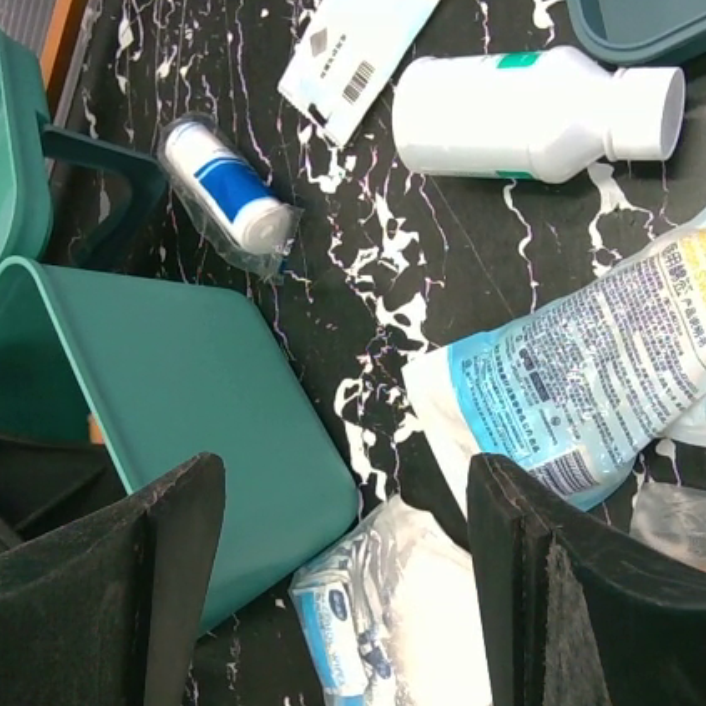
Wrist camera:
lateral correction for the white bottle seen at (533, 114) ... right
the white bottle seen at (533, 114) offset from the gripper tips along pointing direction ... 130 millimetres
